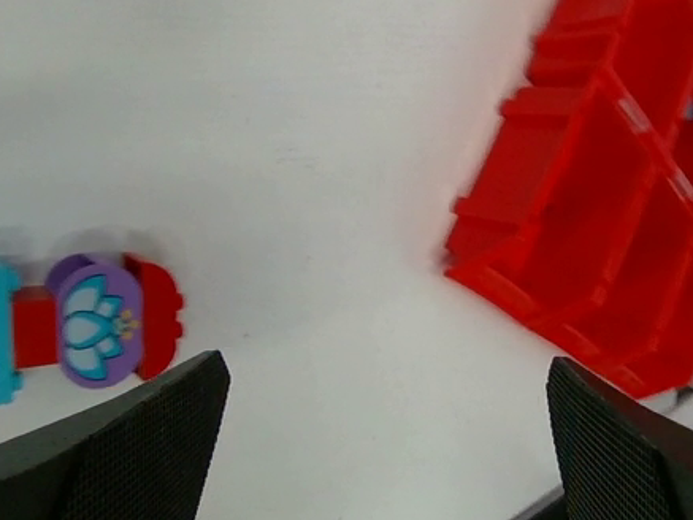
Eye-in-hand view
- the spot at column 29, row 289 distance from viewpoint: 30.9 centimeters.
- the spot at column 229, row 191 distance from viewpoint: 37.3 centimeters.
- the spot at column 205, row 246 distance from viewpoint: 37.1 centimeters.
- the spot at column 84, row 294 distance from viewpoint: 30.6 centimeters.
- the spot at column 124, row 51 distance from viewpoint: 32.8 centimeters.
